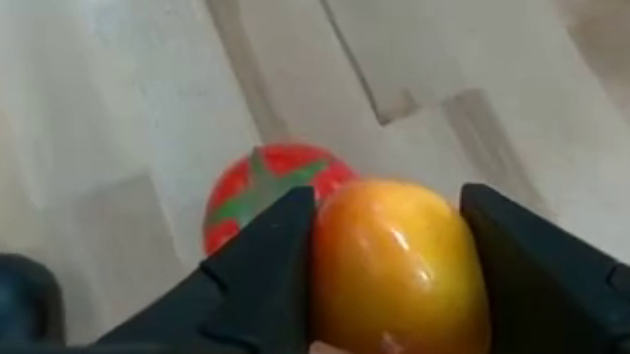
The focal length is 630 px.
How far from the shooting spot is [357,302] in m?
0.09

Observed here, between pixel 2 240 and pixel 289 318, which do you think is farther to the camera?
pixel 2 240

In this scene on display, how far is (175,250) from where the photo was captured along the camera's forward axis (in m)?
0.23

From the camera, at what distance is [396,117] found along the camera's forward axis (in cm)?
24.2

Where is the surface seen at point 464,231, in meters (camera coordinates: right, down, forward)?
(0.022, 0.008, 0.094)

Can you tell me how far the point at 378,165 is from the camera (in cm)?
23.7

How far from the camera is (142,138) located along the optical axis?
0.796 ft

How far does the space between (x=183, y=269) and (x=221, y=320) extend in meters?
0.17

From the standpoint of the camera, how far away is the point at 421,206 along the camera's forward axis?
0.302 feet

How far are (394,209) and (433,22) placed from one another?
0.585ft

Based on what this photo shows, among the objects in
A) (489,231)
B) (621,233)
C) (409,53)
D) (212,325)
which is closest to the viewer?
(212,325)

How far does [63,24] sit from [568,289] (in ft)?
0.78

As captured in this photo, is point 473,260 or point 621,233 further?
point 621,233

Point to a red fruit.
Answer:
(274, 188)

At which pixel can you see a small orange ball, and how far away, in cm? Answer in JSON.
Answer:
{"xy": [396, 275], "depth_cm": 8.5}

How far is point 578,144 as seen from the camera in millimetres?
237

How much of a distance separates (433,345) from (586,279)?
2.3 cm

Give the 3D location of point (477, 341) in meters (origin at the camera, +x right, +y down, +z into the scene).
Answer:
(0.022, 0.022, 0.088)

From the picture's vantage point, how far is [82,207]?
0.24m
